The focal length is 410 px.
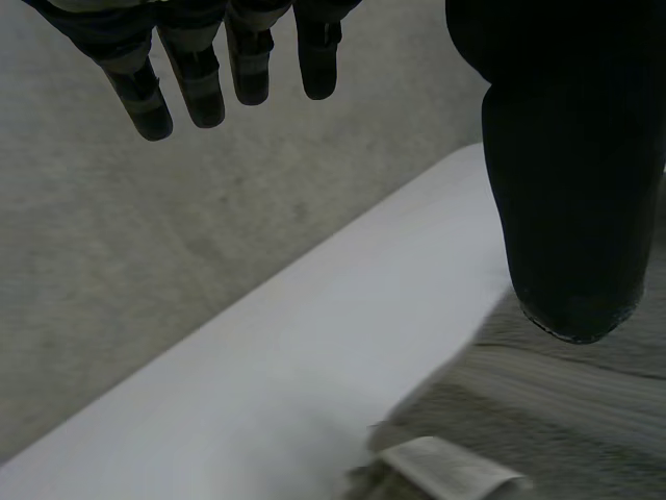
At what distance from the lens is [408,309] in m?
0.442

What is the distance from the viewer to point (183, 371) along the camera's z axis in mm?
533

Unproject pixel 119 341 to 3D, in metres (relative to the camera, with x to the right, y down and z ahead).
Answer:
(-0.309, 0.126, 0.583)

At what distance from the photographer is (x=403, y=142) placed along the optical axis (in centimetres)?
85.4

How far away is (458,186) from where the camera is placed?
2.332 feet

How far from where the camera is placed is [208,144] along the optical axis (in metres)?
0.638

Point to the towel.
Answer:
(571, 416)

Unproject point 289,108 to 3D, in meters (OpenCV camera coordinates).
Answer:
(-0.077, -0.252, 0.711)

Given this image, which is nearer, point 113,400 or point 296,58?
point 113,400

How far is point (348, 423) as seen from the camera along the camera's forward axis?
332 millimetres

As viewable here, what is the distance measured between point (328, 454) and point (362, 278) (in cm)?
27.3

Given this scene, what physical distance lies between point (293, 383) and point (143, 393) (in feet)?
0.801

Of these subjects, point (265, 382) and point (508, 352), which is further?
point (265, 382)

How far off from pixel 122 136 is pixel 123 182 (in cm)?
6.4

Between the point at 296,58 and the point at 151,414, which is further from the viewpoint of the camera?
the point at 296,58

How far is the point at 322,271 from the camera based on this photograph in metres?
0.634

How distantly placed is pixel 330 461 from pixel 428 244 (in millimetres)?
333

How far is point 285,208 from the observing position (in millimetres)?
715
